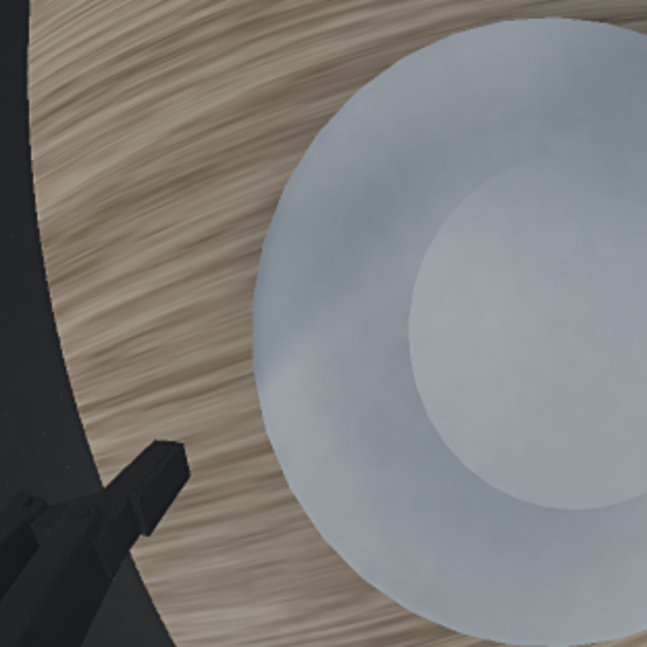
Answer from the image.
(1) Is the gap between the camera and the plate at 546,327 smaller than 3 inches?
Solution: nope
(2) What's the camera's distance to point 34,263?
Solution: 41.6 inches
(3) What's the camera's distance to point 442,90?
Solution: 4.9 inches
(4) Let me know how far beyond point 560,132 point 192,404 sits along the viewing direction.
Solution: 0.9 inches
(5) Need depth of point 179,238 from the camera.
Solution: 6.0 inches
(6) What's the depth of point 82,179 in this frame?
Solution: 6.3 inches
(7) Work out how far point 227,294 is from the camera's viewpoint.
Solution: 5.9 inches
